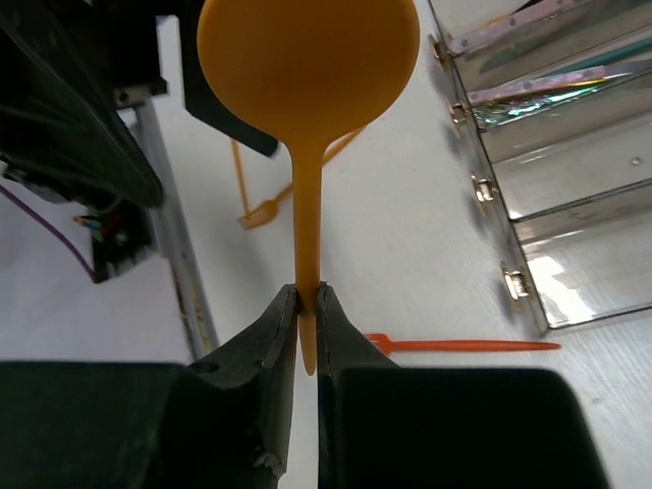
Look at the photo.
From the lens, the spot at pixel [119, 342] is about 0.482 metres away.
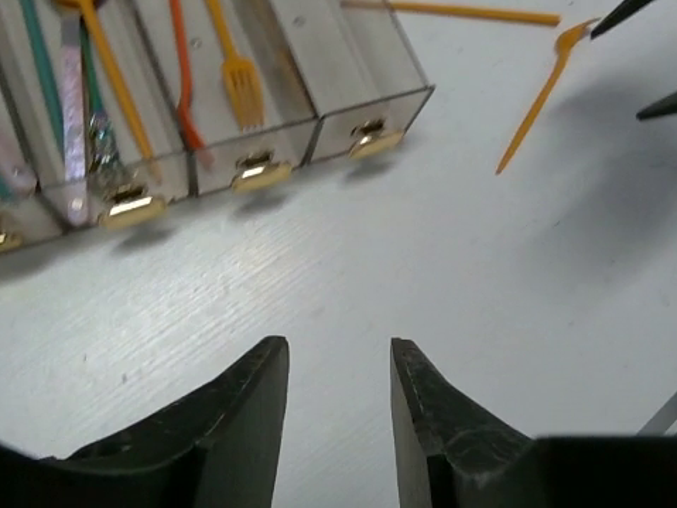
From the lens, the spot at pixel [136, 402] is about 0.328 metres away.
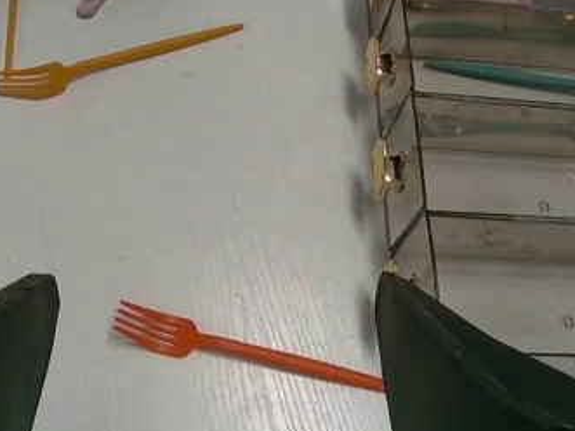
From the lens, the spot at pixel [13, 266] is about 0.387 metres away.
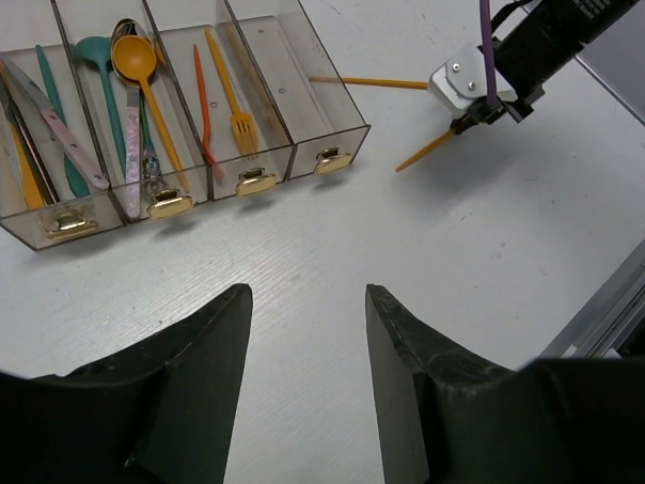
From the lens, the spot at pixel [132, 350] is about 0.086 metres away.
